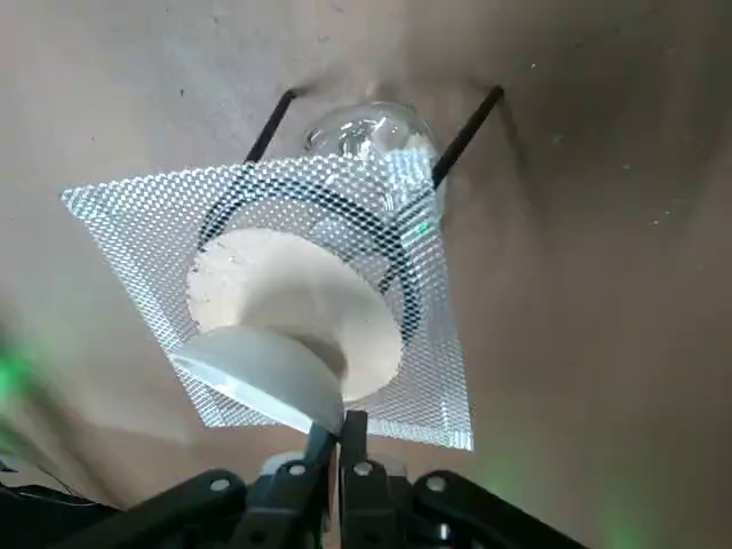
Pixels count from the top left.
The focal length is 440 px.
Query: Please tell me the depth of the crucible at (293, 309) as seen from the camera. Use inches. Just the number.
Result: 6.0
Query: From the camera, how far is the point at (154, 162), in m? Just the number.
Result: 0.295
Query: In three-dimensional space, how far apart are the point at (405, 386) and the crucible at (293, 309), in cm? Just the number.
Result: 5.1
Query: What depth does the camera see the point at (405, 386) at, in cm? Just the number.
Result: 16.6
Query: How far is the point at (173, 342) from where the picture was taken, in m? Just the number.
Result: 0.186
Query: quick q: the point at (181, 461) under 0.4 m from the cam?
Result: no
